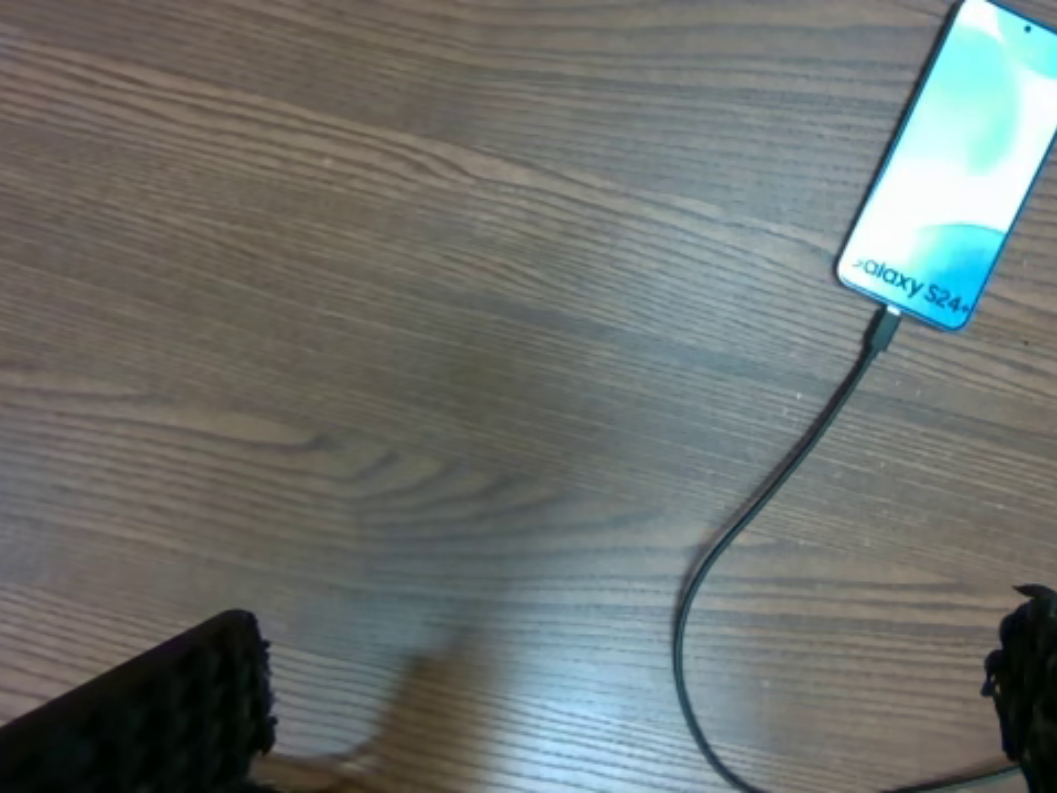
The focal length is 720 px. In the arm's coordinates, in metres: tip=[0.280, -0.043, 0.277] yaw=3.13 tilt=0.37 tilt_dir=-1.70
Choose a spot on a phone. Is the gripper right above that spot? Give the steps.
Phone: at (1009, 67)
Spot straight below the gripper: (583, 415)
Error right in the image ~ 0.212 m
Error up in the image ~ 0.180 m
Image right, in the arm's axes = (cos(yaw), sin(yaw)) = (cos(3.13), sin(3.13)) = (-1.000, 0.012)
Image up, in the arm's axes = (-sin(yaw), cos(yaw)) = (-0.012, -1.000)
Move = error right * image right + error up * image up = 0.212 * (-1.000, 0.012) + 0.180 * (-0.012, -1.000) = (-0.214, -0.177) m
Target = tip + move = (0.280, -0.043) + (-0.214, -0.177) = (0.066, -0.220) m
Length of the move = sqrt((-0.214)**2 + (-0.177)**2) = 0.278 m
Lined up (within 0.02 m)? 0.278 >= 0.02, so no
